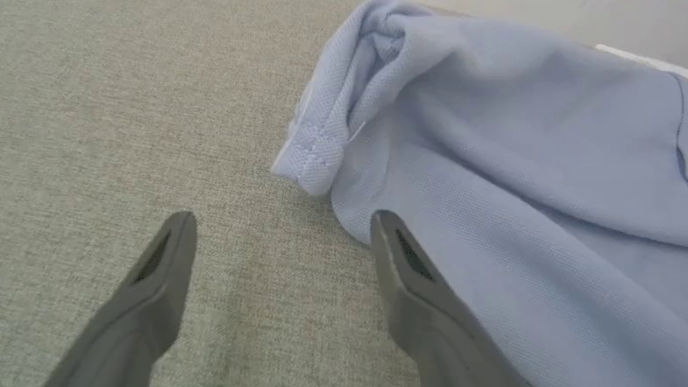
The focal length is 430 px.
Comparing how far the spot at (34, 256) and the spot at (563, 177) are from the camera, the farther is the spot at (563, 177).
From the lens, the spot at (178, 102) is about 19.6 centimetres away.
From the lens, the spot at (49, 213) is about 14.7 centimetres away.
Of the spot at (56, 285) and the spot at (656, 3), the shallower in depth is the spot at (56, 285).
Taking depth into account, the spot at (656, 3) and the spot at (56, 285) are 65.0 centimetres apart.
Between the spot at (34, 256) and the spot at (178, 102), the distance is 9.2 centimetres.
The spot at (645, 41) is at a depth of 55.6 centimetres.
